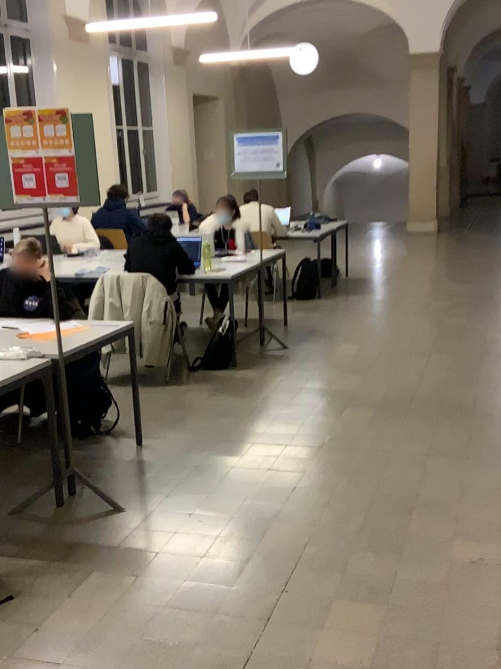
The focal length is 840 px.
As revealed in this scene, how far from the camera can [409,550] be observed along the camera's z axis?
3.48m

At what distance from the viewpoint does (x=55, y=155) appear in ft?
12.6

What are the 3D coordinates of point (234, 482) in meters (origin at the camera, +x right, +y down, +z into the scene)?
(-0.08, 0.76, 4.29)

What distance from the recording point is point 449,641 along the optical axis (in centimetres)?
280

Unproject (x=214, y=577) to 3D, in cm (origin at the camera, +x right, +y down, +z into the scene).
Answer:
(-14, 97, 332)

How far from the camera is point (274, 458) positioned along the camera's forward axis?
181 inches

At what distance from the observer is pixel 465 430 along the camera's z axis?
487 cm

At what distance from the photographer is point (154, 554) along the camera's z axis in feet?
11.6

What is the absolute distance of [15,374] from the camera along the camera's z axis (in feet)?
12.2

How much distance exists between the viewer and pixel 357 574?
10.8 ft

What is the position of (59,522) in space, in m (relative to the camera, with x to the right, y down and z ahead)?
(-0.88, 0.87, 3.89)

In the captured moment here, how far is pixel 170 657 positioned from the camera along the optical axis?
9.11 ft
